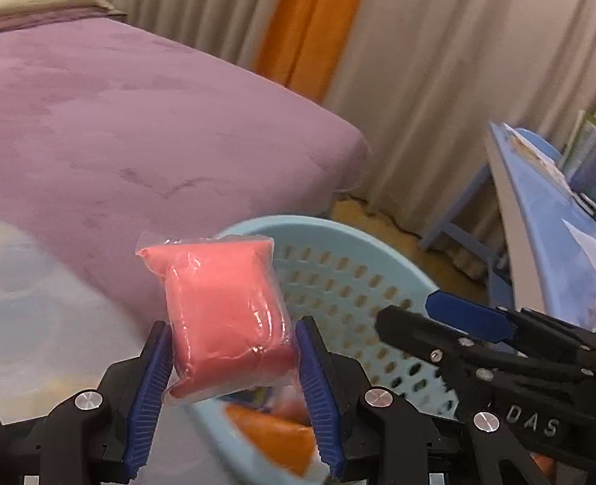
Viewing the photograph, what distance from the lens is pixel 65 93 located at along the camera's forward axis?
69.9 cm

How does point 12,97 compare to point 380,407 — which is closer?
point 380,407

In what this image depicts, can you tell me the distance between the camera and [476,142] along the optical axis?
151.0 centimetres

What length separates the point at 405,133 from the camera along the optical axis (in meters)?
1.63

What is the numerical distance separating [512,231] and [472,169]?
100.5 cm

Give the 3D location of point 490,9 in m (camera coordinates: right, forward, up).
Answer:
(0.870, 1.193, 0.961)

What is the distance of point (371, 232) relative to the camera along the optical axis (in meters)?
1.75

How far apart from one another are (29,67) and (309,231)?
0.97 meters

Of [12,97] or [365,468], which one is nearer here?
[365,468]

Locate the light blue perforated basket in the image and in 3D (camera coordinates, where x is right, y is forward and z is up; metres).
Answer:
[332,261], at (0.036, 0.381, -0.020)

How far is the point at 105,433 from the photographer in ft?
0.21

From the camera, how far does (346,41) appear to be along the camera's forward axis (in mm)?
1561

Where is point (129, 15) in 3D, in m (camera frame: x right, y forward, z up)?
(-1.027, 1.880, 1.482)

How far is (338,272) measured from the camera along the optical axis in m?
0.39

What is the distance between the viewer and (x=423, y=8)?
4.333ft

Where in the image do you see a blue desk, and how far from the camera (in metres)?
[536,201], 0.737 metres

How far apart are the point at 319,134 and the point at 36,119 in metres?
0.73

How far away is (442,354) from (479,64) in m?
1.62

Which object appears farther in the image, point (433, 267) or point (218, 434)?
point (433, 267)
